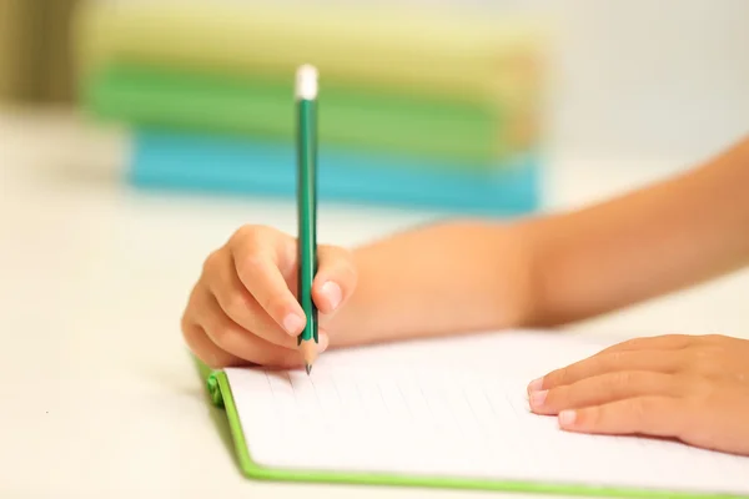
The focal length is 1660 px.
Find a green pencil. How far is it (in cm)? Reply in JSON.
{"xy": [306, 205], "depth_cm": 65.4}
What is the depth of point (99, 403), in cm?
63.7
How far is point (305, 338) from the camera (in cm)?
63.4
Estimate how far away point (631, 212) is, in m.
0.765
